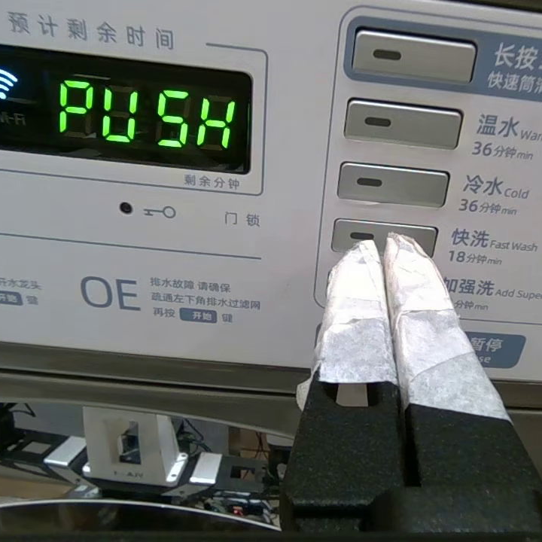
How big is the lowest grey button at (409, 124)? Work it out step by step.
Actual span ≈ 2.9 cm
Edge pixels: (346, 118), (459, 130)
Apparent span = √((459 − 346)² + (130 − 118)²) = 114 px
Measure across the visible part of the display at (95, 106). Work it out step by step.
Actual span ≈ 2.6 cm
Edge pixels: (89, 158), (101, 57)
Apparent span = √((101 − 89)² + (158 − 57)²) = 102 px
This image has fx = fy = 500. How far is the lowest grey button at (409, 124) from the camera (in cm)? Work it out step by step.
Distance = focal length × actual span / apparent span = 500 × 2.9 / 114 = 12.7 cm
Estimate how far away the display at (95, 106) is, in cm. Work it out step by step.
Distance = focal length × actual span / apparent span = 500 × 2.6 / 102 = 12.7 cm
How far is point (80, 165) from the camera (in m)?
0.132
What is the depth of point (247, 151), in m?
0.130
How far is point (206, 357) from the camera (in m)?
0.161
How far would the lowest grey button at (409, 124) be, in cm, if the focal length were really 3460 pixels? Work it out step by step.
Distance = focal length × actual span / apparent span = 3460 × 2.9 / 114 = 88.0 cm
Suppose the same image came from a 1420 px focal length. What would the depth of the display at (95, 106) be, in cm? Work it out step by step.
Distance = focal length × actual span / apparent span = 1420 × 2.6 / 102 = 36.2 cm
